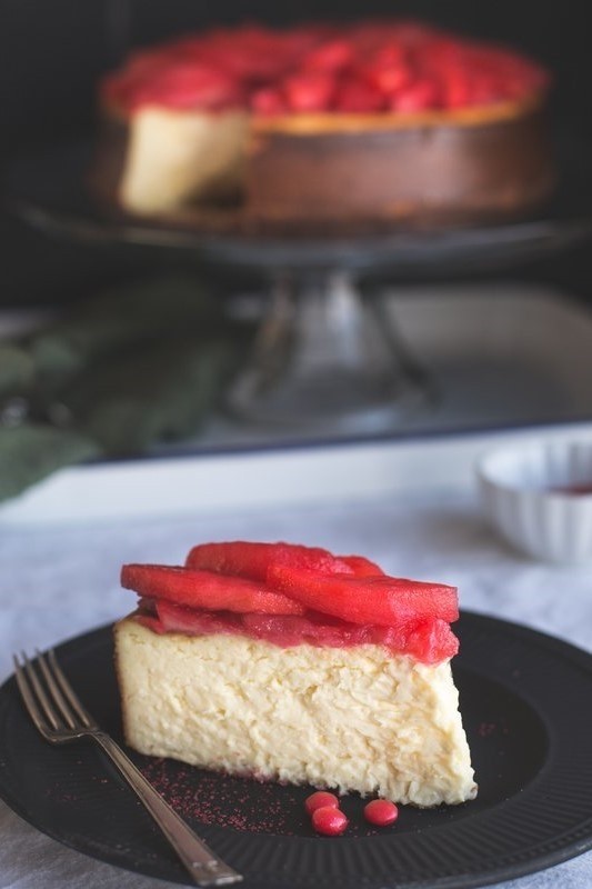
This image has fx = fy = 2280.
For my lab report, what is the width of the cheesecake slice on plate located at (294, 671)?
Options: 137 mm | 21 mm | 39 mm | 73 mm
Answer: 73 mm
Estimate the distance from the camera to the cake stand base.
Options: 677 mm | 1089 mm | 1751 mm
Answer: 1089 mm
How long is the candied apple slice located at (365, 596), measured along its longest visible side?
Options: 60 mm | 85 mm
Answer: 60 mm
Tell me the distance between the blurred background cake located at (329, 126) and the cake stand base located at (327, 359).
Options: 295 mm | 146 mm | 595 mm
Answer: 146 mm
